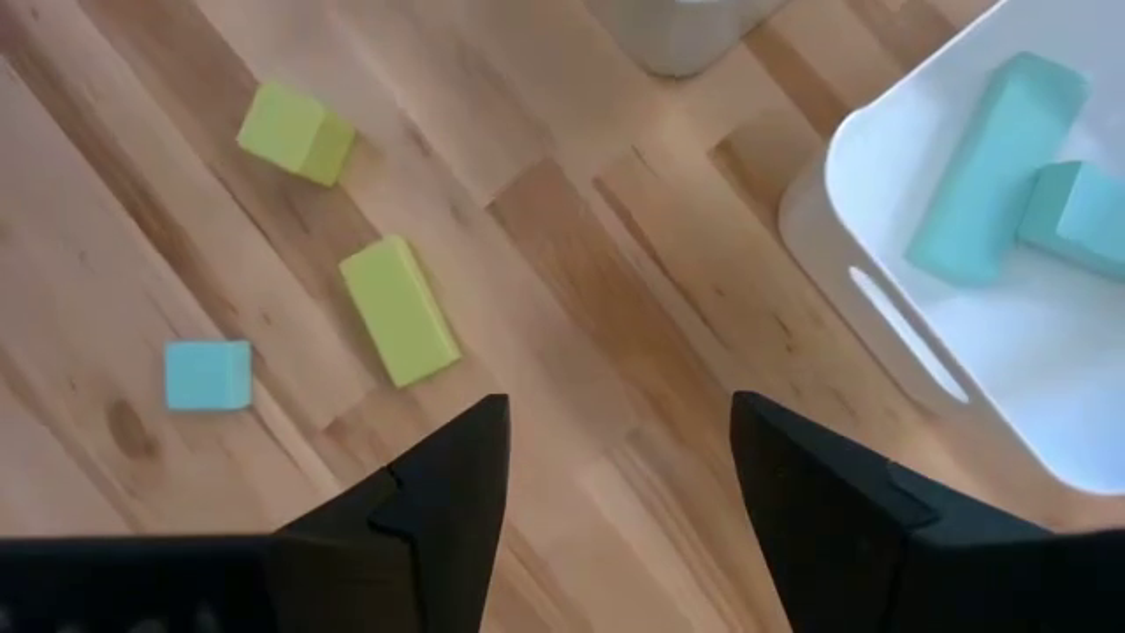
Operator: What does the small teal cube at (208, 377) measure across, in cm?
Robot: 3.6
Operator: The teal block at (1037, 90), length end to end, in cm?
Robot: 9.5
